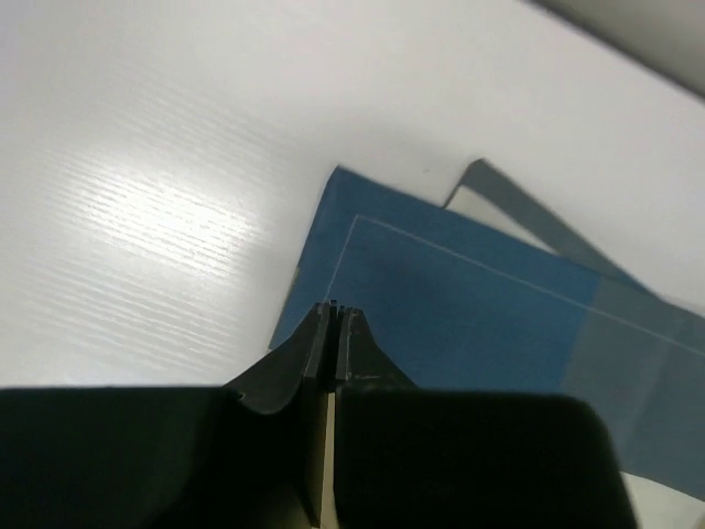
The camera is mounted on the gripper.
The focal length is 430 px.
measured depth of the table at pixel (165, 143) - 8.5 inches
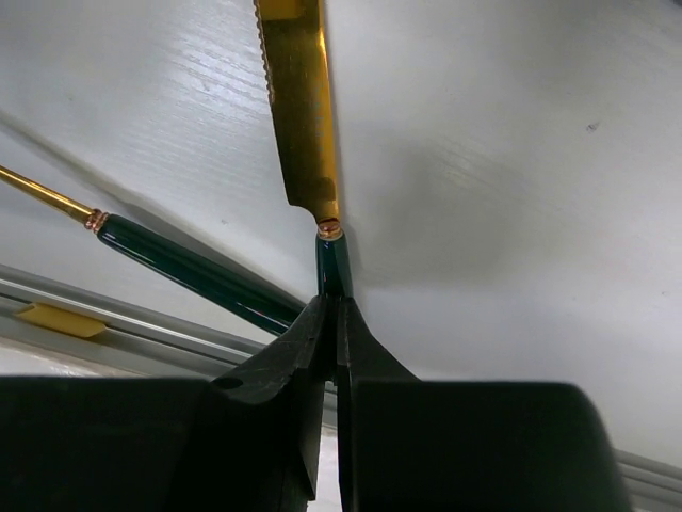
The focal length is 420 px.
measured depth of the gold knife at pixel (298, 107) - 4.4 inches
